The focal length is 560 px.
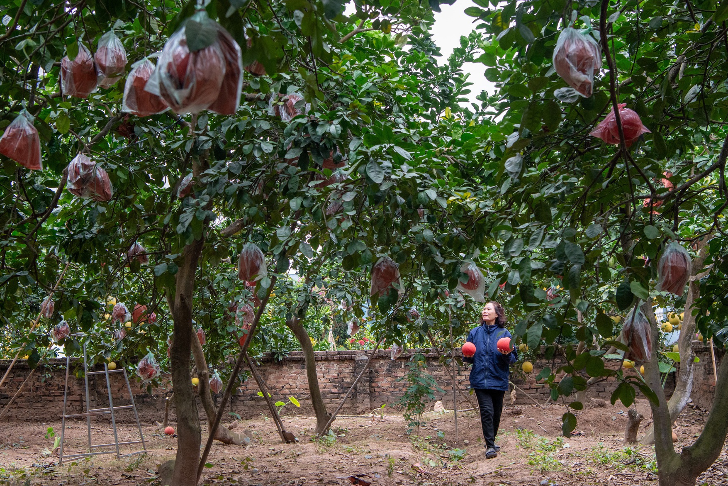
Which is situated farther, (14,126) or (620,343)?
(14,126)

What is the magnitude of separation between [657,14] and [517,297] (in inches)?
54.1

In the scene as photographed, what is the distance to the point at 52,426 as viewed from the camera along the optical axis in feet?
28.6

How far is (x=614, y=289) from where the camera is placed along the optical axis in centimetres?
557

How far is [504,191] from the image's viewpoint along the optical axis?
187 centimetres

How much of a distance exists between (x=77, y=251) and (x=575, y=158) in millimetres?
2559

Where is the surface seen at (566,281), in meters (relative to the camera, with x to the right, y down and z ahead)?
(0.58, 0.11, 1.61)

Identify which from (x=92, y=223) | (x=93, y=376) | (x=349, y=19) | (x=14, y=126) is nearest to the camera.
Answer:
(x=14, y=126)

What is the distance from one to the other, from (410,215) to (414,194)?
0.13 m

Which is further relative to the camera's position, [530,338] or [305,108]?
[305,108]

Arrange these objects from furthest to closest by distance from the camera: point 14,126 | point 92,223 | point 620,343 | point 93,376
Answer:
1. point 93,376
2. point 92,223
3. point 14,126
4. point 620,343

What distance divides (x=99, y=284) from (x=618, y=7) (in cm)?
333

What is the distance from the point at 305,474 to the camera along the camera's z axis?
4457mm

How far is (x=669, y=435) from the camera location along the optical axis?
332 cm

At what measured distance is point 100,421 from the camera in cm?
930

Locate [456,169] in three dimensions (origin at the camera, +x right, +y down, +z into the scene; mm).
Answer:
(494, -394, 3017)

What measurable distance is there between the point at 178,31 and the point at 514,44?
3.84ft

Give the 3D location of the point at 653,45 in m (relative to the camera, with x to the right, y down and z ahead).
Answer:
(1.46, -1.00, 2.84)

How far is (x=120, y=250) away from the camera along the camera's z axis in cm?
344

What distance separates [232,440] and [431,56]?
4.71 meters

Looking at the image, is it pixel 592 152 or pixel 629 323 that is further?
pixel 592 152

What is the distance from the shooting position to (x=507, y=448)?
224 inches

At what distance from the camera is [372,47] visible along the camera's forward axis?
11.8 ft
